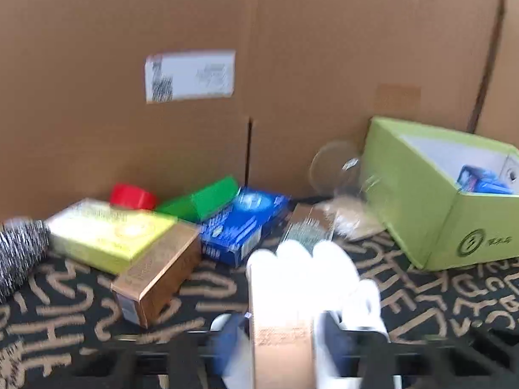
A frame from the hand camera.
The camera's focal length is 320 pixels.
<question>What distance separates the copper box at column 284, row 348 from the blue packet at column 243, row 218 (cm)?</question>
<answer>16.8</answer>
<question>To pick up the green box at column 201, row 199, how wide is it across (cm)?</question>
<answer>2.5</answer>
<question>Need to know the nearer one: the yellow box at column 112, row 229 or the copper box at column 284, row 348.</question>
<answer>copper box</answer>
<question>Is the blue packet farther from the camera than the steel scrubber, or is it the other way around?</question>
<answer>blue packet</answer>
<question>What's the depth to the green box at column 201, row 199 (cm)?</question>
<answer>24.8</answer>
